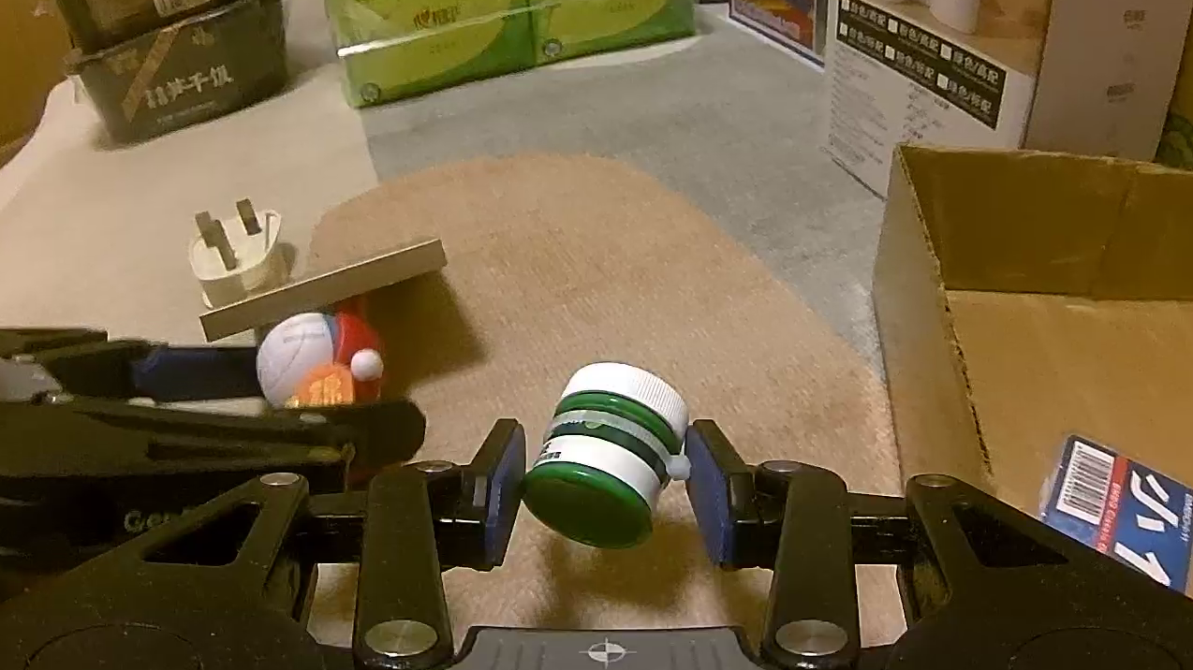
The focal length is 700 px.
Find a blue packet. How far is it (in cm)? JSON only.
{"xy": [1123, 511], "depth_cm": 13.5}
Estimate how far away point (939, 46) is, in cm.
24.8
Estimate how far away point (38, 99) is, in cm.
126.9
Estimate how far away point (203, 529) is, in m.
0.073
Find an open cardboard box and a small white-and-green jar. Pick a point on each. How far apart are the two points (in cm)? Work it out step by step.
Open cardboard box: pixel (917, 268), depth ≈ 18.5 cm
Small white-and-green jar: pixel (608, 464), depth ≈ 12.5 cm
Offset across the image ≈ 9.5 cm
Depth offset = 18.5 - 12.5 = 6.0 cm
Total distance = sqrt(offset across the image^2 + depth offset^2) = sqrt(9.5^2 + 6.0^2) = 11.2 cm
